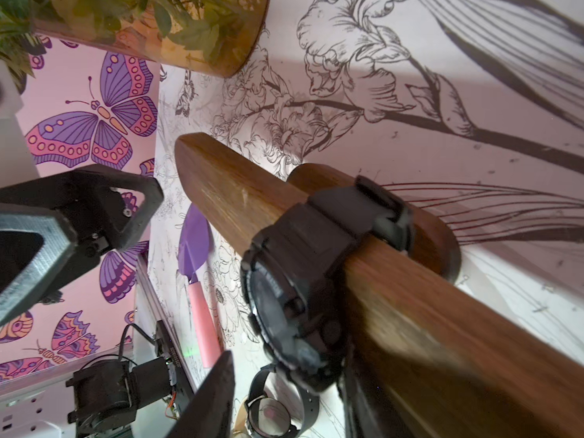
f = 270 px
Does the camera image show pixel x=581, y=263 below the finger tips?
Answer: No
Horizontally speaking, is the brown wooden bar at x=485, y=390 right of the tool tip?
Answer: Yes
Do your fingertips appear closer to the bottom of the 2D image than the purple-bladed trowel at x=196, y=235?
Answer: Yes
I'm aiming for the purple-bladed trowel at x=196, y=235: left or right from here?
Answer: Left
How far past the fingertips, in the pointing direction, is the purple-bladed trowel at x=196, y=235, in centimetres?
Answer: 25.0 cm
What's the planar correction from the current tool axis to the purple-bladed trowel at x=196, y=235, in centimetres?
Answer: 12.7 cm left and 9.7 cm down
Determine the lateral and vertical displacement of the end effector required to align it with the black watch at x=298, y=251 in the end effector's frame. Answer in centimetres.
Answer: 0.3 cm right and 3.8 cm up
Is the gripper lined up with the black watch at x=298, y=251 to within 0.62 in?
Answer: No
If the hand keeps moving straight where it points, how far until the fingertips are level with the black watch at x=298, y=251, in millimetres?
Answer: 12 mm
